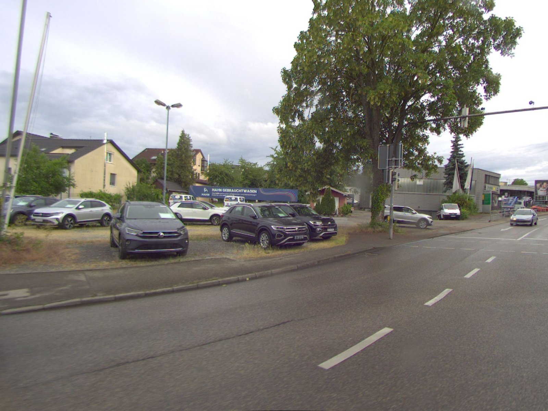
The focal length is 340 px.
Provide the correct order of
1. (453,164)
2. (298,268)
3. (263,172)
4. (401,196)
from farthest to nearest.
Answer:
(263,172)
(401,196)
(453,164)
(298,268)

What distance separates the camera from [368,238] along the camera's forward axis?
1496 cm

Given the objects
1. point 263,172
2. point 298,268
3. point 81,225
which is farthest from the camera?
point 263,172

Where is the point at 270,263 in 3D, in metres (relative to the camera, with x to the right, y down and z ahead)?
(-0.07, 1.45, 8.80)

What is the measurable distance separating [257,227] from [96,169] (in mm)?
36294

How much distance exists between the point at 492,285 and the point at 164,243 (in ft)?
25.8

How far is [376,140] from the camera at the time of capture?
1834 centimetres

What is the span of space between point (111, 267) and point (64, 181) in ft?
98.9

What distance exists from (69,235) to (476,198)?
5912 cm

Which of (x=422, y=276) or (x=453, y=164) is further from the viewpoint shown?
(x=453, y=164)

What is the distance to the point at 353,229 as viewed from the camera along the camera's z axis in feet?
58.7

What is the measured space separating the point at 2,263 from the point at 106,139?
4489 centimetres

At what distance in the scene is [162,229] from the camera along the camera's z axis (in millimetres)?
8991

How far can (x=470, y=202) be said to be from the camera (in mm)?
50519

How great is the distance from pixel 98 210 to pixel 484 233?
22.3 metres

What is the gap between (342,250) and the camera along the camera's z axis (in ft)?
36.7

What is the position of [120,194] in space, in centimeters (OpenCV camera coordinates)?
(-1858, -130, 4165)

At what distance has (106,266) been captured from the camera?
777 cm

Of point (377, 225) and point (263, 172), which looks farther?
point (263, 172)

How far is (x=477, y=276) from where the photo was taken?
7605 mm

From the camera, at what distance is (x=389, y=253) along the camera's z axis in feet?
37.0

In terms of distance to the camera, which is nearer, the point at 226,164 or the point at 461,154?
the point at 461,154

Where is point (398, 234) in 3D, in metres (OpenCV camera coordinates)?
(6.40, 1.41, 17.01)
